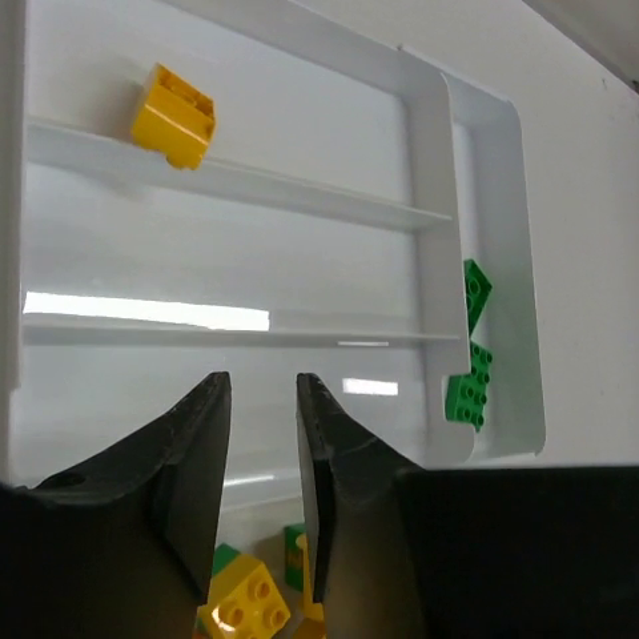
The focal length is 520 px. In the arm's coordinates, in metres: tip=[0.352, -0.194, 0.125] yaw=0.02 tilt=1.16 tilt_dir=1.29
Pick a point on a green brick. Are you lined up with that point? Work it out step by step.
Green brick: pixel (292, 531)
Where the gripper would land if it went straight down: (136, 398)
Error right in the picture ≈ 0.090 m
Error up in the picture ≈ -0.070 m
Picture right, in the arm's axes = (cos(yaw), sin(yaw)) = (cos(0.02), sin(0.02)) = (1.000, 0.020)
Picture up, in the arm's axes = (-sin(yaw), cos(yaw)) = (-0.020, 1.000)
Move = error right × picture right + error up × picture up = 0.090 × (1.000, 0.020) + (-0.070) × (-0.020, 1.000) = (0.091, -0.068) m
New position = tip + move = (0.352, -0.194) + (0.091, -0.068) = (0.443, -0.262) m
Length of the move = √(0.091² + (-0.068)²) = 0.114 m
Lined up (within 0.02 m)? 0.114 ≥ 0.02, so no
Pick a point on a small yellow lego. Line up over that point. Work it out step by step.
Small yellow lego: pixel (173, 125)
Where the gripper would land if it went straight down: (136, 398)
Error right in the picture ≈ -0.008 m, ignoring height (the point only appears right of the landing spot because of the viewpoint)
Error up in the picture ≈ 0.111 m
Picture right, in the arm's axes = (cos(yaw), sin(yaw)) = (cos(0.02), sin(0.02)) = (1.000, 0.020)
Picture up, in the arm's axes = (-sin(yaw), cos(yaw)) = (-0.020, 1.000)
Move = error right × picture right + error up × picture up = -0.008 × (1.000, 0.020) + 0.111 × (-0.020, 1.000) = (-0.010, 0.111) m
New position = tip + move = (0.352, -0.194) + (-0.010, 0.111) = (0.342, -0.083) m
Length of the move = √((-0.010)² + 0.111²) = 0.111 m
Lined up before the move (within 0.02 m)? 0.111 ≥ 0.02, so no
